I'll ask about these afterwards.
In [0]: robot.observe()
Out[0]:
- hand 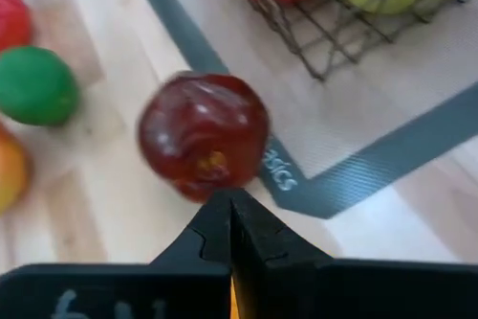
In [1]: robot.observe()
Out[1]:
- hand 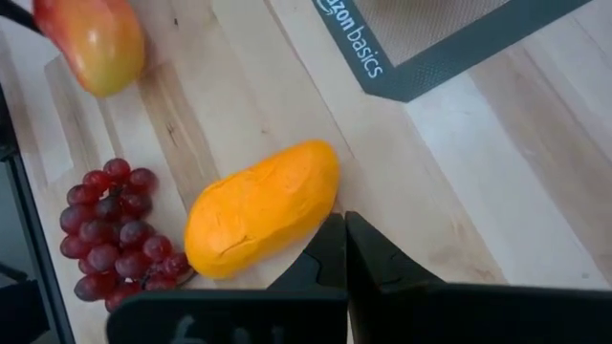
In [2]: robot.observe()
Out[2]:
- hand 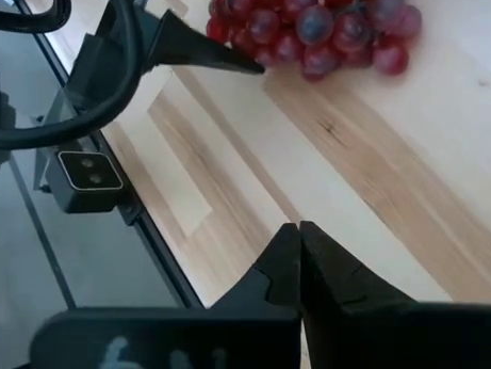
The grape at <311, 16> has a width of 0.02 meters.
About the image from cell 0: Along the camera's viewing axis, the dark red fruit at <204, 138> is 0.16 meters out.
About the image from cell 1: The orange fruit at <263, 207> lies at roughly 0.17 meters from the camera.
